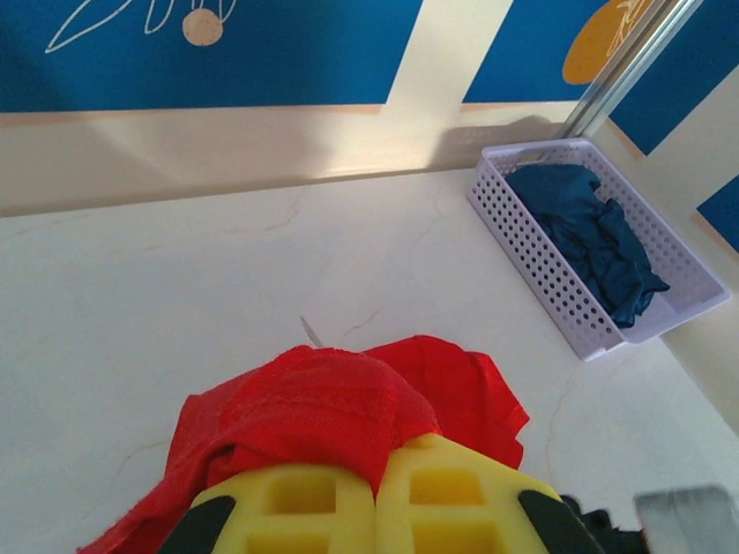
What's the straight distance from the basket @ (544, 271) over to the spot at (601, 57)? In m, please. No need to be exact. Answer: Around 0.35 m.
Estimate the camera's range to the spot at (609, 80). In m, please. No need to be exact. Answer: Around 0.71 m.
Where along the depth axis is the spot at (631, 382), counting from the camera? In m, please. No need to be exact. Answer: Around 0.60 m.
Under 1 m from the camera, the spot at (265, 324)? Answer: Yes.
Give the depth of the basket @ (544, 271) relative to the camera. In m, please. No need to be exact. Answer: Around 0.62 m.
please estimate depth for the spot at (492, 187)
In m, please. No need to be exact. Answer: Around 0.66 m.
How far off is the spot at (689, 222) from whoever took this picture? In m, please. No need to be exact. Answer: Around 0.67 m.
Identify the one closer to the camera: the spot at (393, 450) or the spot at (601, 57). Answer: The spot at (393, 450).
